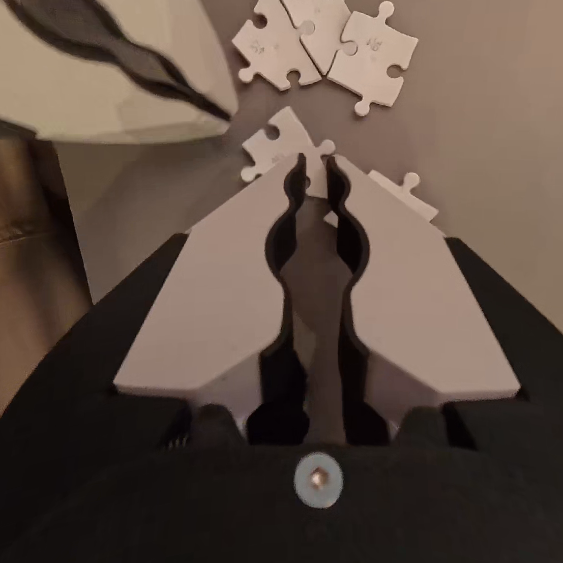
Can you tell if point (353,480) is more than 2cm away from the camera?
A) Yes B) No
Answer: A)
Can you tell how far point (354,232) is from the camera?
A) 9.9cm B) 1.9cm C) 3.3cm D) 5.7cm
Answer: A)
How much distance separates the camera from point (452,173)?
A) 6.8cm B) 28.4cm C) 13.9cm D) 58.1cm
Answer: C)
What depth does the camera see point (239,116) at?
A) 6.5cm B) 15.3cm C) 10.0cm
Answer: B)
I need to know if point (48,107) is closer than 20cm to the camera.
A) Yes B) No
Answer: A)
